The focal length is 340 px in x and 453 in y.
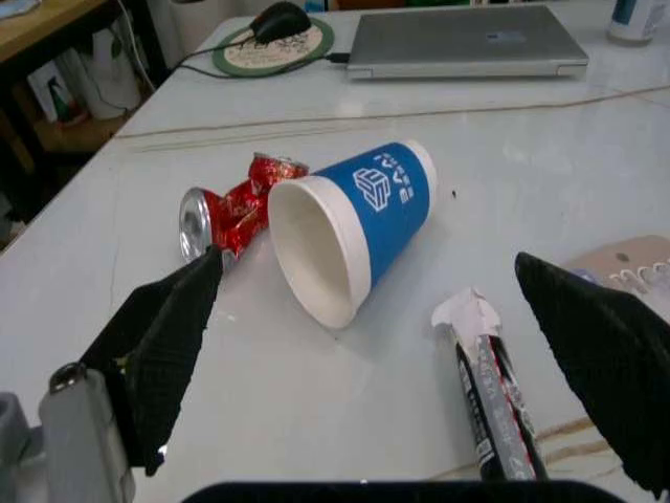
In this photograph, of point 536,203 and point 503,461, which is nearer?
point 503,461

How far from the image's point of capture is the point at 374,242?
0.219 m

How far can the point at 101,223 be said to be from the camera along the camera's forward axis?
0.348 meters

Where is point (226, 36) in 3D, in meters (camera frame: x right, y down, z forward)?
(-0.205, -0.319, 0.655)

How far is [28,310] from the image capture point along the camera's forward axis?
0.286 metres

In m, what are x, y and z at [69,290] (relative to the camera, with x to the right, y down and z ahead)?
(-0.233, 0.024, 0.296)

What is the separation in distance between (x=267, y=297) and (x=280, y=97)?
278mm

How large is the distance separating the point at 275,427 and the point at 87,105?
2.754m

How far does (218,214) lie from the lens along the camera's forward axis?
0.270 meters

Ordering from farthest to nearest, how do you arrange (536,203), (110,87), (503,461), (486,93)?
(110,87), (486,93), (536,203), (503,461)

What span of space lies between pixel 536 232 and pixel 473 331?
123 mm

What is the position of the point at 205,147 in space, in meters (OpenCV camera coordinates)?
(-0.156, -0.099, 0.417)

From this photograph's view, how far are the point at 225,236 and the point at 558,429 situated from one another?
0.251 metres

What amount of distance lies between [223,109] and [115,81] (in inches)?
89.95

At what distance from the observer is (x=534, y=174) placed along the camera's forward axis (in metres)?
0.330

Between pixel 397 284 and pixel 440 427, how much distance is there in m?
0.090

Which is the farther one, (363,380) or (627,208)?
(627,208)

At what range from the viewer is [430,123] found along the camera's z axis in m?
0.402

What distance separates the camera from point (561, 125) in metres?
0.375

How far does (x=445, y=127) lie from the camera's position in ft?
1.288

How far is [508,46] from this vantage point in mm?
464

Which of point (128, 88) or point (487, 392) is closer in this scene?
point (487, 392)

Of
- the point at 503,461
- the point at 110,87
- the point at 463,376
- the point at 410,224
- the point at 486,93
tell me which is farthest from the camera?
the point at 110,87
